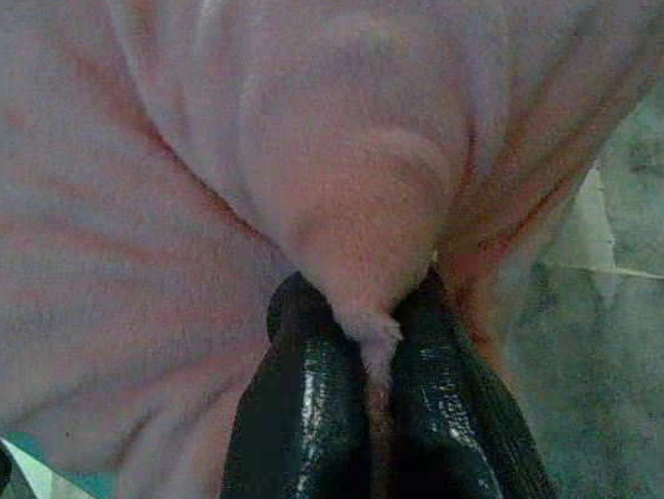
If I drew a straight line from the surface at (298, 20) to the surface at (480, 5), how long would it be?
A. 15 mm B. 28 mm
B
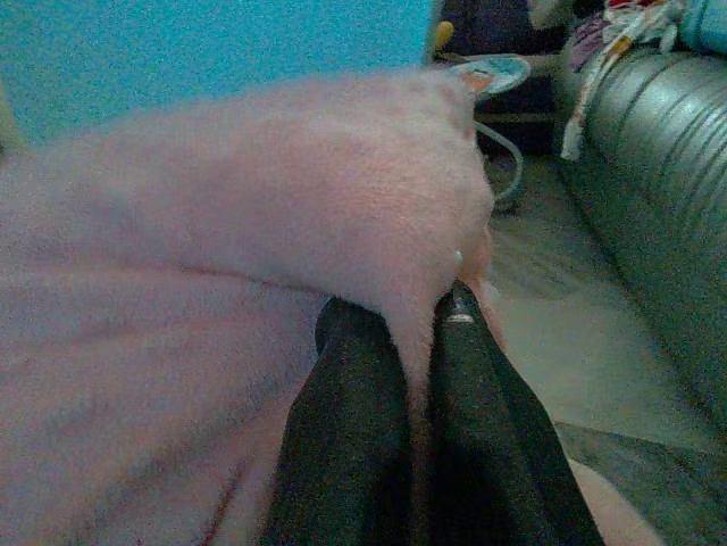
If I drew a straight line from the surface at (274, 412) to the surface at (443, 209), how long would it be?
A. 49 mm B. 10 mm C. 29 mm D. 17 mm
A
